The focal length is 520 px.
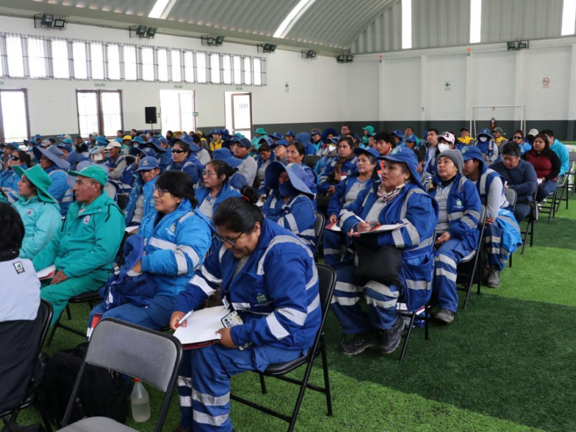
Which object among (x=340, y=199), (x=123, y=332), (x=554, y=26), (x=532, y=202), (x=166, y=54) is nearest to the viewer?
(x=123, y=332)

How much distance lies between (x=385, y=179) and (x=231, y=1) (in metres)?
18.0

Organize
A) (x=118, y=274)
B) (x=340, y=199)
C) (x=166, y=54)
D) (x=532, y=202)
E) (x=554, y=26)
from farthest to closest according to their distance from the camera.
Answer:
(x=554, y=26) > (x=166, y=54) > (x=532, y=202) > (x=340, y=199) > (x=118, y=274)

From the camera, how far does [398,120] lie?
27828mm

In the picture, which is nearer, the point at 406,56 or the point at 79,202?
the point at 79,202

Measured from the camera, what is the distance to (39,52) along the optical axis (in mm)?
15524

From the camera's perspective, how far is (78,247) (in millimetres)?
3969

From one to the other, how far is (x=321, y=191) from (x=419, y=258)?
11.8 ft

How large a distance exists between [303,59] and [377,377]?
23822 mm

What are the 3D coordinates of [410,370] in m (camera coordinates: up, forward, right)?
(-1.12, 3.81, 0.89)

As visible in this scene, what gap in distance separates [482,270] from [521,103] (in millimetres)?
22160

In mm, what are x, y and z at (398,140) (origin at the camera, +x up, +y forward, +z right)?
(1562, 10878, 2288)

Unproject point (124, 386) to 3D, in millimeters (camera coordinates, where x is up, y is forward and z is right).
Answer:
(-1022, 3081, -981)

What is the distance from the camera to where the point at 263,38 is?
23.0 meters

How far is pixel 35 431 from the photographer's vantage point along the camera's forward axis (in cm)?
228

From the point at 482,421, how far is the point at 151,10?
59.7 ft

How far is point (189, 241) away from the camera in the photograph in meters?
3.44

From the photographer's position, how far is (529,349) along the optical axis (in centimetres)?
405

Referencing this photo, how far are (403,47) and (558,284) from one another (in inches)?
928

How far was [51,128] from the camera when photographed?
1613 centimetres

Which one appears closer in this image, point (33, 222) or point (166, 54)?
point (33, 222)

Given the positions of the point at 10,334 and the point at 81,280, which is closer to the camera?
the point at 10,334

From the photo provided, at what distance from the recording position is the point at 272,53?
940 inches
